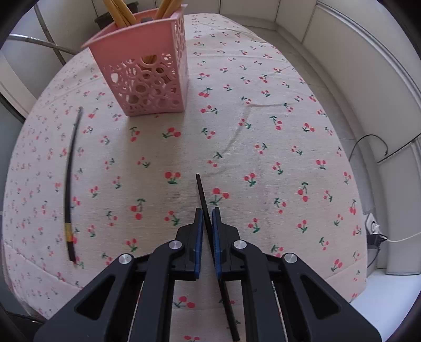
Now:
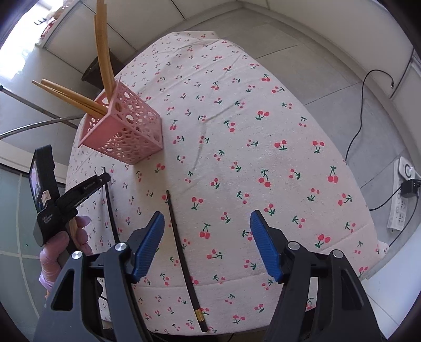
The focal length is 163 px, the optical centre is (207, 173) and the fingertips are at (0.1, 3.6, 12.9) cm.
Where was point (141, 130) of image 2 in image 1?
[179, 72]
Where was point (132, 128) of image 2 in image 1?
[176, 60]
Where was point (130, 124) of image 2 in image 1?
[177, 53]
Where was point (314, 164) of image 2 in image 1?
[342, 192]
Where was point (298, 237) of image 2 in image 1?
[320, 259]
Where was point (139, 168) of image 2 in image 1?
[137, 124]
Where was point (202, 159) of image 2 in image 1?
[238, 145]
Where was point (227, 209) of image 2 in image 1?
[259, 216]
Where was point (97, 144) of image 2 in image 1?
[110, 58]
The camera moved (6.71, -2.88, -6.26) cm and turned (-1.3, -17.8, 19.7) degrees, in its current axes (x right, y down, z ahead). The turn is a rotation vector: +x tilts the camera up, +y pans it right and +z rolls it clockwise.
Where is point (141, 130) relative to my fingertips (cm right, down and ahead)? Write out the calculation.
In image 1: (179, 72)
Lens distortion: large, but it has little effect on this depth
Without the rotation = (179, 72) rotated by (1.3, 17.8, -19.7) degrees = (197, 77)
Parallax in x = 197 - 141 = 56 px
Pixels from centre = 197 - 207 = -10 px
Depth = (focal length * move right - pixels from centre * move ahead) / parallax = (163 * 6.71 - (-10) * (-6.26)) / 56 = (1093.73 - 62.6) / 56 = 1031.13 / 56 = 18.4 cm
Right of the camera ~ -8.2 cm
Down from the camera ~ -5.4 cm
Offset = (right, down, depth) - fingertips = (-8.2, -5.4, 18.4) - (0.1, 3.6, 12.9) = (-8.3, -9.0, 5.5) cm
Between the fingers? no
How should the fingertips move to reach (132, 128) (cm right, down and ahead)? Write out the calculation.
In image 1: (176, 60)
Lens distortion: too large to triangulate
Depth ~ 16.9 cm
Right of the camera ~ -8.7 cm
Down from the camera ~ -5.2 cm
Offset = (right, down, depth) - fingertips = (-8.7, -5.2, 16.9) - (0.1, 3.6, 12.9) = (-8.8, -8.8, 4.0) cm
Between the fingers? no
